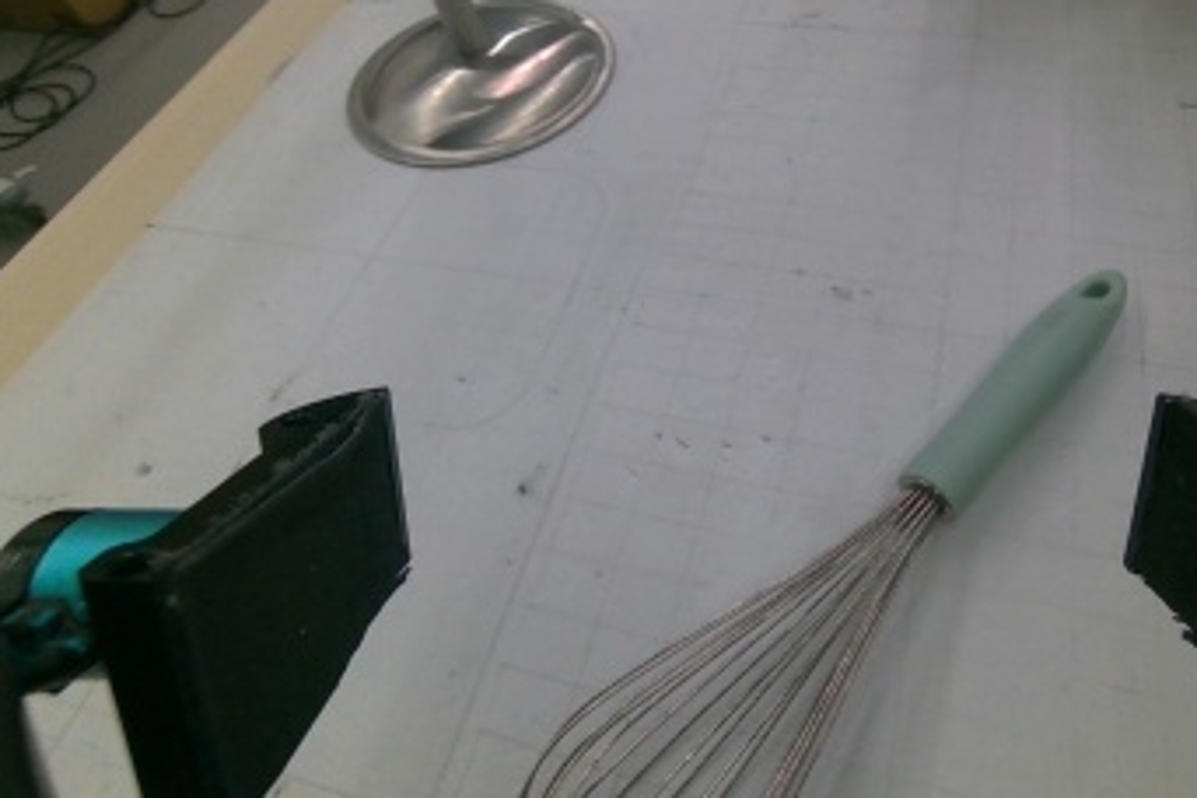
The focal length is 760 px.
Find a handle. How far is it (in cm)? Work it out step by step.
Pixel: (1048, 355)
Endpoints: (996, 366), (1044, 407)
Apparent size = sqrt((1044 - 996)^2 + (407 - 366)^2) = 63 px
Real size ≈ 2.0 cm
Depth = focal length * real size / apparent size = 760 * 2.0 / 63 = 24.1 cm
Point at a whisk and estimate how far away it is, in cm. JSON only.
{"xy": [708, 726], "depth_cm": 22.6}
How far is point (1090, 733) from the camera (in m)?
0.21
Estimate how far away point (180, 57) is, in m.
1.67
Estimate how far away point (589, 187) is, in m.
0.36
